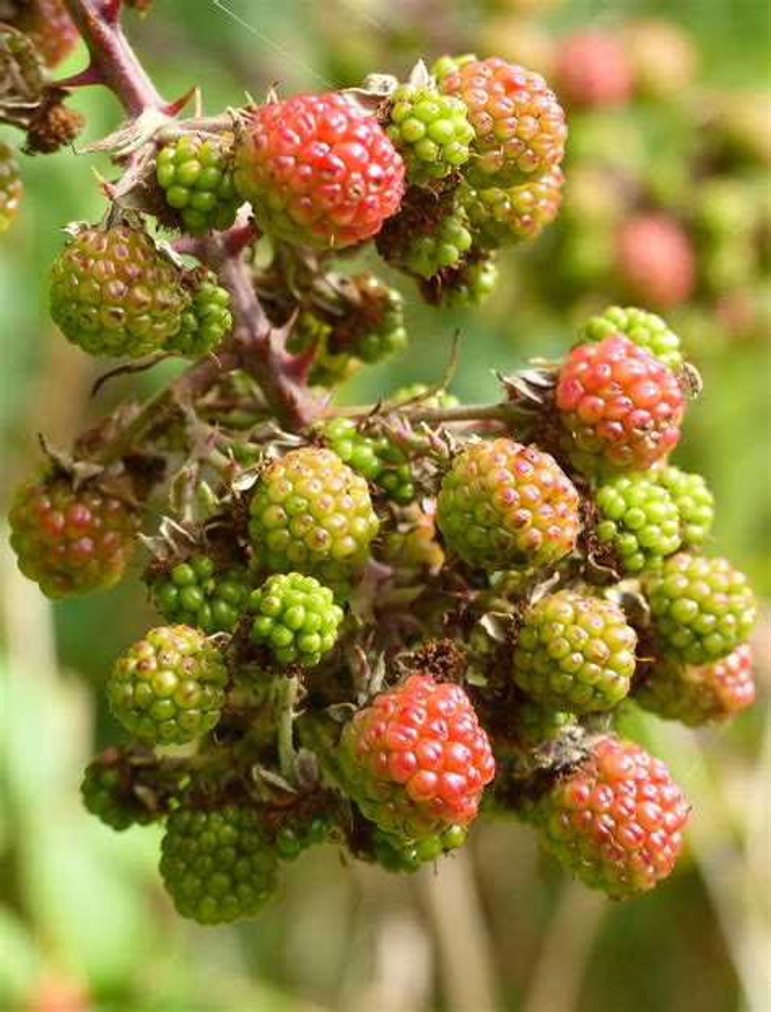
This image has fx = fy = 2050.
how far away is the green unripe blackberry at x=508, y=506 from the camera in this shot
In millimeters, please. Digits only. 186
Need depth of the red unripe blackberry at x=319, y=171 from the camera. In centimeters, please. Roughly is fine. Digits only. 18
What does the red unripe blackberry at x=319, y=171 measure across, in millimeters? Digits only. 13
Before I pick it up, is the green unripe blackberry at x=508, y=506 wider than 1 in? nope
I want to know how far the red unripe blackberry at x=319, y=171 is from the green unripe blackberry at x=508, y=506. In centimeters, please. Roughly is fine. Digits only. 3
